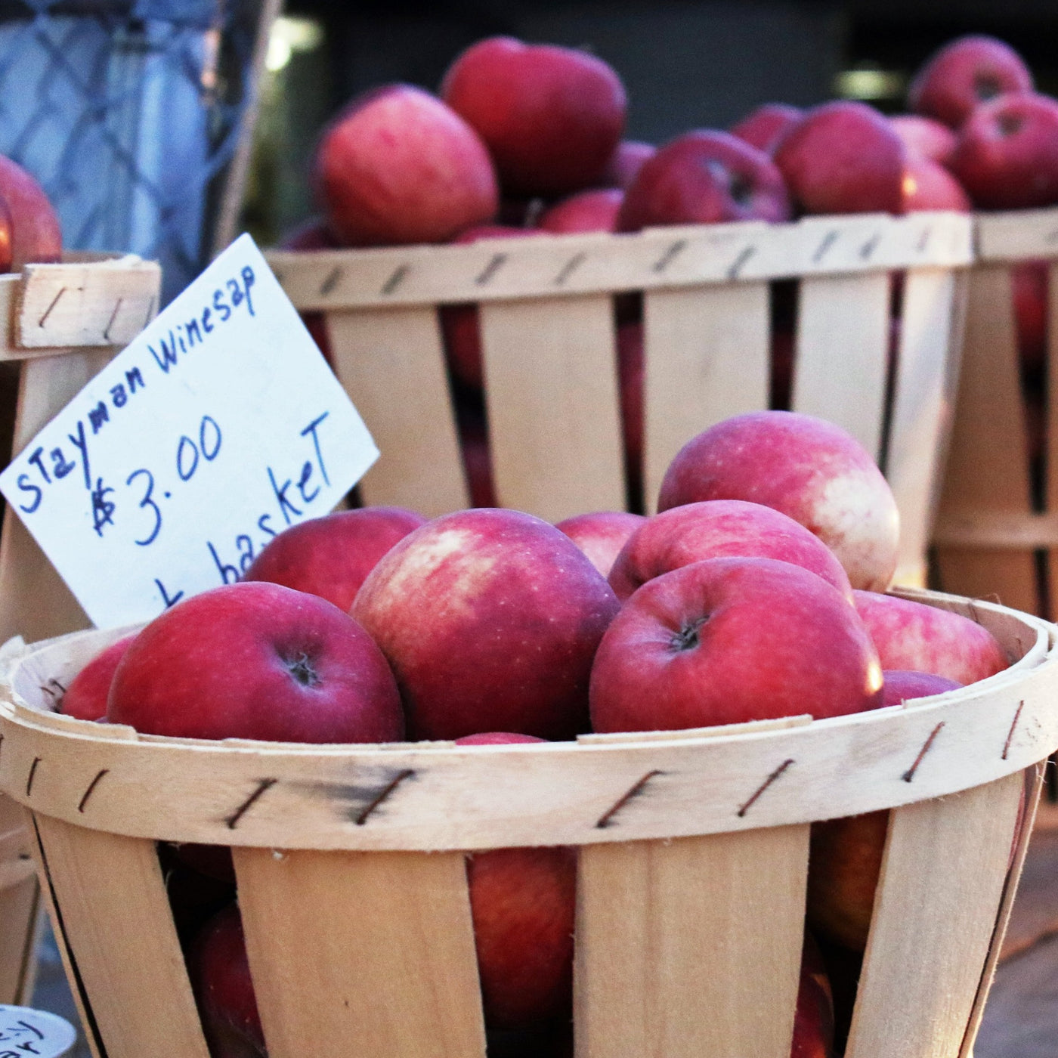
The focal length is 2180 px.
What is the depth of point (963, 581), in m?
1.11
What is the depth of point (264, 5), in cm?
93.7
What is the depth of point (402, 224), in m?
1.00
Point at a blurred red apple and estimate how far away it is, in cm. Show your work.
Pixel: (731, 650)
Edges: (595, 663), (867, 637)
Size in the image = sqrt((867 - 595)**2 + (663 - 637)**2) = 273 px
Actual size ~ 7.2 cm
Distance from the camera = focal length * actual size / size in the image = 2180 * 7.2 / 273 = 57.5 cm
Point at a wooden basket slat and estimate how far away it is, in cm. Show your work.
Pixel: (987, 449)
Edges: (987, 595), (991, 264)
Size in the image = sqrt((991 - 987)**2 + (595 - 264)**2) = 331 px
Actual size ~ 16.5 cm
Distance from the camera = focal length * actual size / size in the image = 2180 * 16.5 / 331 = 108.7 cm
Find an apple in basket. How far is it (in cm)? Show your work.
Pixel: (796, 484)
Edges: (692, 439), (897, 530)
Size in the image = sqrt((897 - 692)**2 + (530 - 439)**2) = 224 px
Actual size ~ 7.4 cm
Distance from the camera = focal length * actual size / size in the image = 2180 * 7.4 / 224 = 72.0 cm
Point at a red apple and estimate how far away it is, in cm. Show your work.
Pixel: (257, 671)
Edges: (119, 664), (393, 679)
Size in the image = sqrt((393 - 119)**2 + (679 - 664)**2) = 274 px
Actual size ~ 7.4 cm
Distance from the camera = focal length * actual size / size in the image = 2180 * 7.4 / 274 = 58.9 cm
